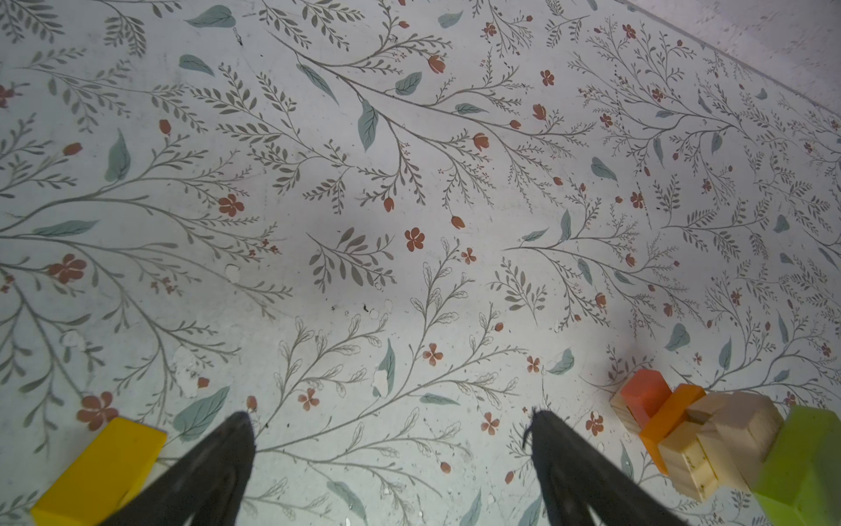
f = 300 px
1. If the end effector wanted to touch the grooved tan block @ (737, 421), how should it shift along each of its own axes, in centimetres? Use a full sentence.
The fingertips will meet the grooved tan block @ (737, 421) after a gripper-frame move of 19.0 centimetres to the right, 6.0 centimetres down and 4.5 centimetres forward.
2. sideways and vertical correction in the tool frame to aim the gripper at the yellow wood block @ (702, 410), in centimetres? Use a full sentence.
To line the gripper up with the yellow wood block @ (702, 410) in its own frame, it should move 20.6 centimetres to the right and 8.4 centimetres down.
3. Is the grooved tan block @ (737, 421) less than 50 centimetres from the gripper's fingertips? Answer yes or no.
Yes
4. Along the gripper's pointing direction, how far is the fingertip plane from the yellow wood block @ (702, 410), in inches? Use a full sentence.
For the fingertips to be even with the yellow wood block @ (702, 410), the arm must advance 2.8 inches.
